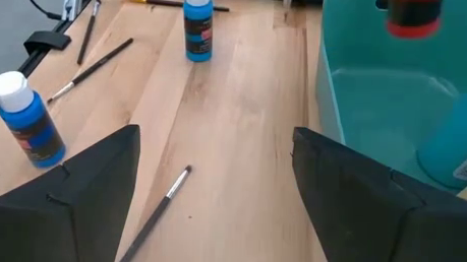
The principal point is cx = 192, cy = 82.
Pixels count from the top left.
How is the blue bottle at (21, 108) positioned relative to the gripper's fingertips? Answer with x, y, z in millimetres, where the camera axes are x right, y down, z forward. [-144, 1, 153]
